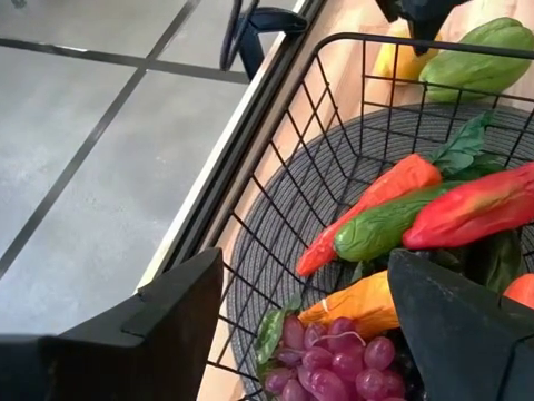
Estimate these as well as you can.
Quick one: fingertip distance to the carrot at x=394, y=185 in cm? Round it. Answer: About 21 cm from the carrot at x=394, y=185.
Left/right offset of the red pepper at x=490, y=201 with respect to the end effector in cm? Round it. Answer: It comes to 13 cm right.
Figure out whether the cucumber at x=395, y=223 lies left or right of the hand. Answer: Going by the photo, right.
